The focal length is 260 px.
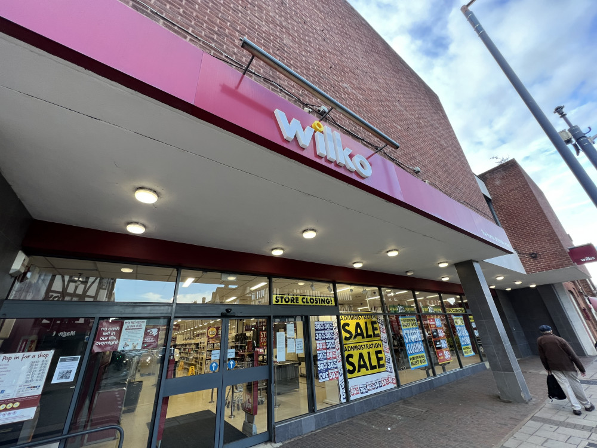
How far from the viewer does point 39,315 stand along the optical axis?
143 inches

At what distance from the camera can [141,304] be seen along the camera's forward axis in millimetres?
4379

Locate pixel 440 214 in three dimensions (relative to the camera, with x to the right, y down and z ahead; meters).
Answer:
(2.52, -0.16, 4.69)

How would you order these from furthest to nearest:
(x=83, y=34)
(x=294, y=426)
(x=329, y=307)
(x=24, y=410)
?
(x=329, y=307) → (x=294, y=426) → (x=24, y=410) → (x=83, y=34)

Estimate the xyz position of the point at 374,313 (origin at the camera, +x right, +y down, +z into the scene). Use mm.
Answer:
(2240, 2644, 7762)

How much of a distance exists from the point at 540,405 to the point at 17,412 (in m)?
9.34

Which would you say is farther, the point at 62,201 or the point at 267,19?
the point at 267,19

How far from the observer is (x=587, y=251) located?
10.2 m

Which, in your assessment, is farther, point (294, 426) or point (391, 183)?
point (294, 426)

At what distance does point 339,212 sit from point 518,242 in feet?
40.7

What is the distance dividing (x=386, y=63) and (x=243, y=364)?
9.10m

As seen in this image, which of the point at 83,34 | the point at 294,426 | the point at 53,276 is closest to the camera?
the point at 83,34

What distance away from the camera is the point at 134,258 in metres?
4.39

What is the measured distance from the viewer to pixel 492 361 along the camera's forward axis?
6625mm

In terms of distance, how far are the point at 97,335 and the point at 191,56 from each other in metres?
4.11

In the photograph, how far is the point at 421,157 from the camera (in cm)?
666

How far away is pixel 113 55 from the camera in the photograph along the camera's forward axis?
74.7 inches

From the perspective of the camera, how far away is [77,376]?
3695mm

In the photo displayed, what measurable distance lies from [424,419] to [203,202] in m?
6.26

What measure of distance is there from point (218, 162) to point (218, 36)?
1670 millimetres

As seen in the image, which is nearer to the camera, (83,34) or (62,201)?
(83,34)

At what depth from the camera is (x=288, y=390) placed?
550cm

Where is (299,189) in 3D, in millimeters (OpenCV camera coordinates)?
(12, -446, 3428)
